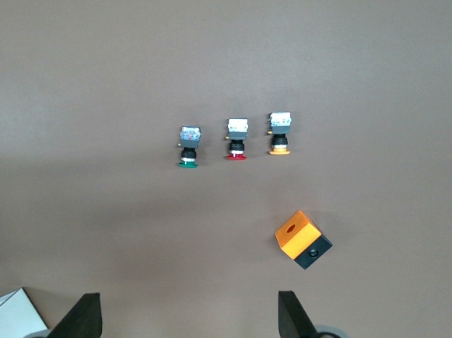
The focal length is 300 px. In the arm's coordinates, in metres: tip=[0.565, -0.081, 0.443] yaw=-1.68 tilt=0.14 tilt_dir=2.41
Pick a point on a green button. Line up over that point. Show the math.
Green button: pixel (187, 147)
Spot straight below the gripper: (220, 166)
Error right in the picture ≈ -0.060 m
Error up in the picture ≈ 0.040 m
Picture right, in the arm's axes = (cos(yaw), sin(yaw)) = (cos(-1.68), sin(-1.68)) = (-0.109, -0.994)
Picture up, in the arm's axes = (-sin(yaw), cos(yaw)) = (0.994, -0.109)
Move = error right * picture right + error up * picture up = -0.060 * (-0.109, -0.994) + 0.040 * (0.994, -0.109) = (0.046, 0.055) m
Target = tip + move = (0.565, -0.081) + (0.046, 0.055) = (0.611, -0.026) m
Distance to move = sqrt(0.046^2 + 0.055^2) = 0.072 m
Lined up already (within 0.02 m)? 0.072 >= 0.02, so no
